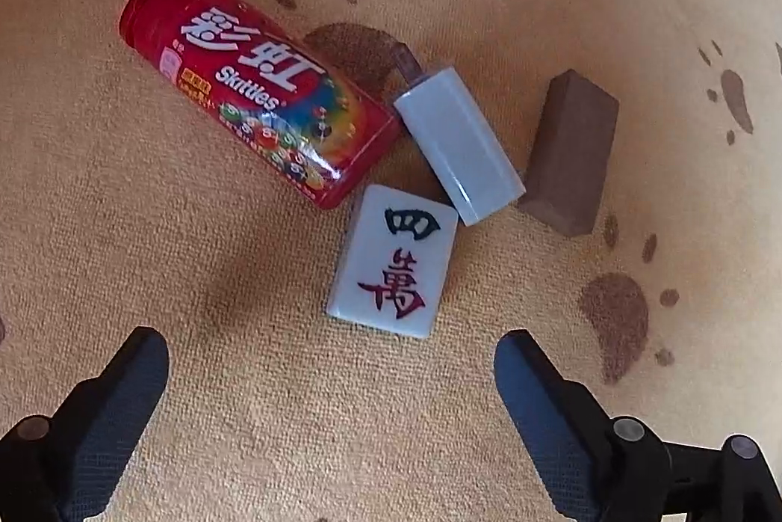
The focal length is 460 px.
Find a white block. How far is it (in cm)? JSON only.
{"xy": [393, 267], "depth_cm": 12.4}
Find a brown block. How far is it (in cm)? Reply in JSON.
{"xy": [567, 166], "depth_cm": 14.5}
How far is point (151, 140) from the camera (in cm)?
14.0
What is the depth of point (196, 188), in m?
0.140
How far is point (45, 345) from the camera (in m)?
0.123
